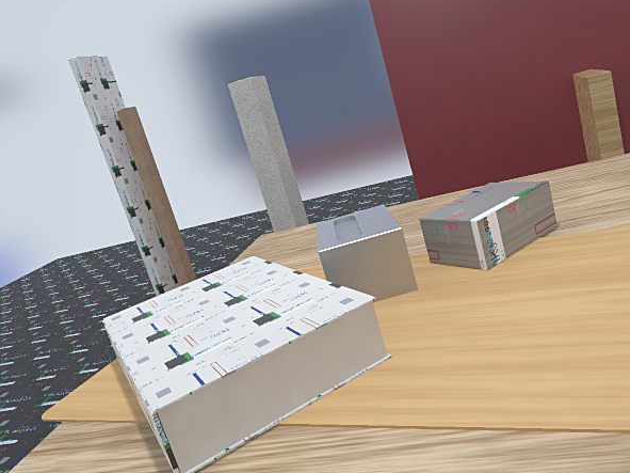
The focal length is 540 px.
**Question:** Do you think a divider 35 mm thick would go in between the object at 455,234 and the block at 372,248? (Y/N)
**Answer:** N.

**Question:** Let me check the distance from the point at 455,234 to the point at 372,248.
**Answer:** 63 mm.

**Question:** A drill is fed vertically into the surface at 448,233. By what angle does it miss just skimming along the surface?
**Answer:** 0 deg.

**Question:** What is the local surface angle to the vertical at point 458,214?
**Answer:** 89 deg.

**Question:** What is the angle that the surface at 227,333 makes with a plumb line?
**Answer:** 90 deg.

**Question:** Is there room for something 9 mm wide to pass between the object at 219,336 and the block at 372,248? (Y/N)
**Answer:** Y.

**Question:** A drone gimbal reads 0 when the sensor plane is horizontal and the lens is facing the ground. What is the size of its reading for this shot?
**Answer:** 76 deg.

